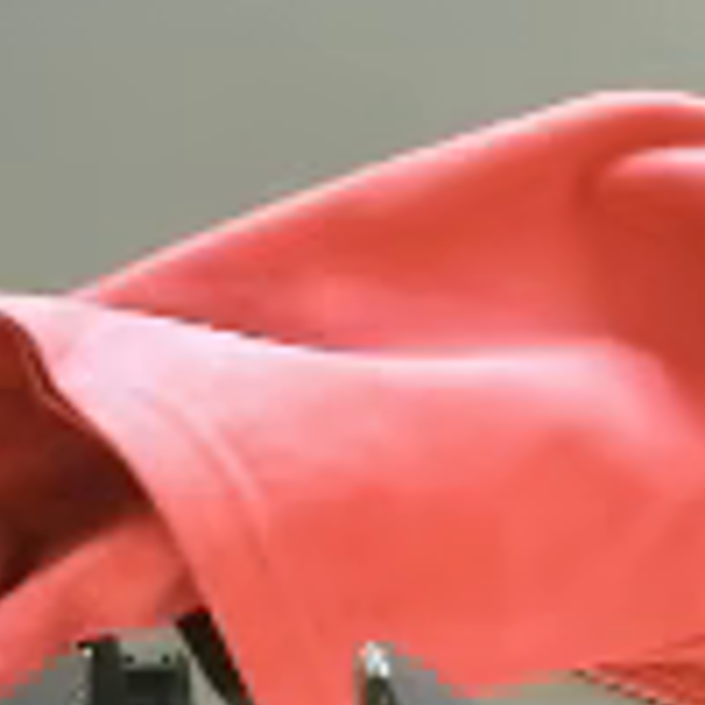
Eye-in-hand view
Prompt: Please report the distance between the lens and the spot at pixel [116, 137]. Tell me briefly.
Response: The camera is 15.2 inches from the spot at pixel [116, 137].

Prompt: please estimate depth for the spot at pixel [405, 10]
Tell me briefly.
Response: About 15.9 inches from the camera.

Prompt: How long would a straight line from the spot at pixel [116, 137] to the spot at pixel [405, 10] be? Tell me briefly.
Response: 2.9 inches

Prompt: For this image, determine the depth of the spot at pixel [193, 186]. Tell me briefly.
Response: Around 15.2 inches.

